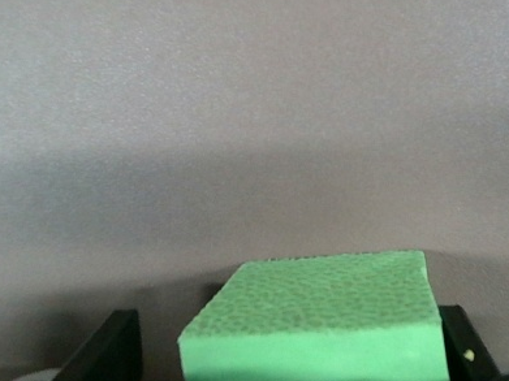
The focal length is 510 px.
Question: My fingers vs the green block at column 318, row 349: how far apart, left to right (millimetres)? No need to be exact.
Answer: right 9

